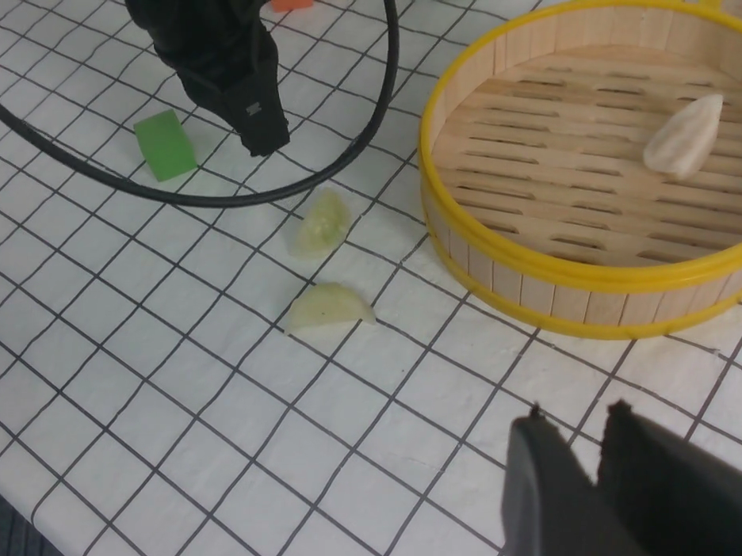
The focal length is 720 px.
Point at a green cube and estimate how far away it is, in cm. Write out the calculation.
Position in the image: (166, 147)
Edge pixels: (152, 115), (177, 175)
Apparent size = √((177 − 152)² + (175 − 115)²) = 65 px
Real size ≈ 5.0 cm
Distance = focal length × real size / apparent size = 720 × 5.0 / 65 = 55.4 cm
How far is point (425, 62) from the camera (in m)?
0.581
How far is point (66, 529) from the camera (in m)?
0.444
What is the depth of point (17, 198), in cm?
61.4
